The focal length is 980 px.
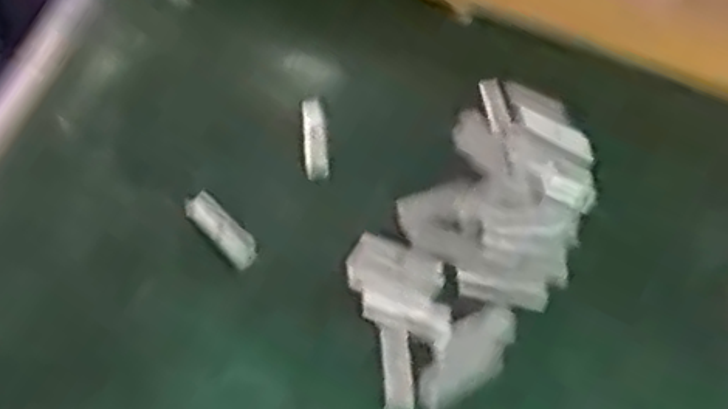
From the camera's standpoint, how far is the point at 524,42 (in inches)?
16.77

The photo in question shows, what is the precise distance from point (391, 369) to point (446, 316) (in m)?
0.03

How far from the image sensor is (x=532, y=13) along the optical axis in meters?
0.42

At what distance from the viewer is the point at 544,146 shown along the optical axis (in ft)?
1.24

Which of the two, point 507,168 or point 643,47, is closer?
point 507,168

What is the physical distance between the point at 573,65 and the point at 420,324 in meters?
0.15

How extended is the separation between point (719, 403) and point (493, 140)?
0.398ft

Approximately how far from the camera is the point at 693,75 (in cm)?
41.3

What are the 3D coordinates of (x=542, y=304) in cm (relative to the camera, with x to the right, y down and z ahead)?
(6.1, 3.4, 34.5)

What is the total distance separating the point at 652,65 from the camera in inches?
16.41

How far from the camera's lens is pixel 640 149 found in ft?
1.29

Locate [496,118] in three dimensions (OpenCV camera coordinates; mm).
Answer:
(52, -34, 386)

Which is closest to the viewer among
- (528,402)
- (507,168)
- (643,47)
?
(528,402)

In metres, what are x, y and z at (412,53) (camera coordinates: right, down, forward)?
(0.021, -0.066, 0.426)

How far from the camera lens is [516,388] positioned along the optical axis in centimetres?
32.7

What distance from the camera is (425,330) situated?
0.33 metres

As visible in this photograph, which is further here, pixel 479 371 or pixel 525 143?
pixel 525 143

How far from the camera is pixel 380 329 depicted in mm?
331

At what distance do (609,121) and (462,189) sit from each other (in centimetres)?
8.0

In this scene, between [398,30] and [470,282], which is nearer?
[470,282]

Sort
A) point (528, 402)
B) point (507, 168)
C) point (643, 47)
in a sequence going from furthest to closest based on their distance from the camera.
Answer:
1. point (643, 47)
2. point (507, 168)
3. point (528, 402)

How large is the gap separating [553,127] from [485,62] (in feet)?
0.18

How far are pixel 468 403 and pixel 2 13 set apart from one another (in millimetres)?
625
